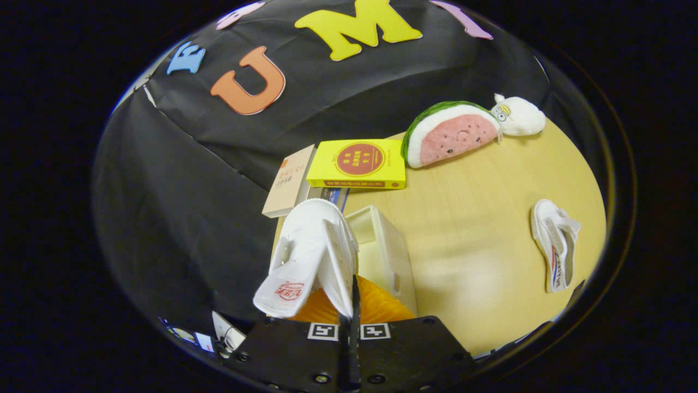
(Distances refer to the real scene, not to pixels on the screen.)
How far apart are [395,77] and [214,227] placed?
1.11 metres

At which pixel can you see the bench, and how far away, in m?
(480, 262), 0.262 m

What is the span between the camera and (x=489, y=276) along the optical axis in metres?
0.23

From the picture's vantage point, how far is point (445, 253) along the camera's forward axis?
12.35 inches

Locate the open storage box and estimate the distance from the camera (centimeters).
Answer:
[384, 248], 23.4 centimeters

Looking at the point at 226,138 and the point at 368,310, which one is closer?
the point at 368,310

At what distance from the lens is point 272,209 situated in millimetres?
498

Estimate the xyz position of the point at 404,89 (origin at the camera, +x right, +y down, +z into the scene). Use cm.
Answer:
(18.6, -46.7, 51.0)

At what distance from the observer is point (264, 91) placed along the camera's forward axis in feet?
1.63

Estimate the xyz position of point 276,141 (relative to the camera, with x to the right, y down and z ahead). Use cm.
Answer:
(-35.9, -30.3, 71.0)

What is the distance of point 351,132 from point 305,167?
29.3cm

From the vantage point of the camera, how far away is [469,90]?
458mm

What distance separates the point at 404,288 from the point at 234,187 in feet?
3.13

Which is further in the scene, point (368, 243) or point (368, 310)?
point (368, 243)

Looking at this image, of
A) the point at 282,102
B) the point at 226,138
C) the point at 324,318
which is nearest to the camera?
the point at 324,318

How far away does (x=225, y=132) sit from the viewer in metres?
0.62

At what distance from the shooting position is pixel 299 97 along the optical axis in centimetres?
54.4

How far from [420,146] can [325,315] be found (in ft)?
1.43

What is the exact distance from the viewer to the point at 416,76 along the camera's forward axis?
1.488 feet
